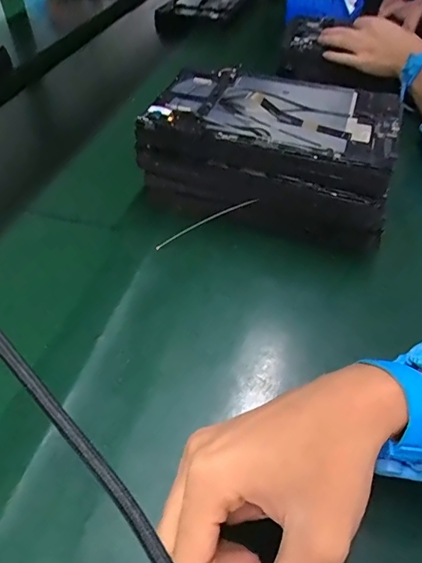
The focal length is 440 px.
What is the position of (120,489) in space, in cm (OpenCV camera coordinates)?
(-2.9, 6.7, 14.3)

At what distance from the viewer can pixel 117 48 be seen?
1.100 meters

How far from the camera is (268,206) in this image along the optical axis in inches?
17.05

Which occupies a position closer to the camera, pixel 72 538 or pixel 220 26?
pixel 72 538

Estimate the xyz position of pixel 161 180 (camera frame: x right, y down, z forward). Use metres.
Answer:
(-0.052, -0.105, 0.460)

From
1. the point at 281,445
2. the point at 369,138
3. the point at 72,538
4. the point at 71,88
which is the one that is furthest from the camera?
the point at 71,88

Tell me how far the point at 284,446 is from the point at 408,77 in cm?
55.6

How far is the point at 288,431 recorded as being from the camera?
23.5 centimetres

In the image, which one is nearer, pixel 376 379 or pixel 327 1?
pixel 376 379

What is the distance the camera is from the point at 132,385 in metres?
0.346

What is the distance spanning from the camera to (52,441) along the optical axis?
0.307m

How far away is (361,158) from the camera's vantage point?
1.261ft

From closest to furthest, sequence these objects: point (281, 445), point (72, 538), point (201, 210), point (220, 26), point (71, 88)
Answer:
point (281, 445), point (72, 538), point (201, 210), point (220, 26), point (71, 88)

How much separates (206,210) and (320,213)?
0.118 meters

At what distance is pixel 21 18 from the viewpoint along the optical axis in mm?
1093

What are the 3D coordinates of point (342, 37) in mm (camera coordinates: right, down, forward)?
(187, -347, 630)

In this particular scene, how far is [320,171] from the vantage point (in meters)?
0.391

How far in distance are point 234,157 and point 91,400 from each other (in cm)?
24.8

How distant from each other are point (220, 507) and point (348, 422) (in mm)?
80

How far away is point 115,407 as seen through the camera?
0.332 meters

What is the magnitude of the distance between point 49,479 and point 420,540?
23.7 cm

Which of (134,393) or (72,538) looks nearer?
(72,538)

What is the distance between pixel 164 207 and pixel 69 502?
292 mm
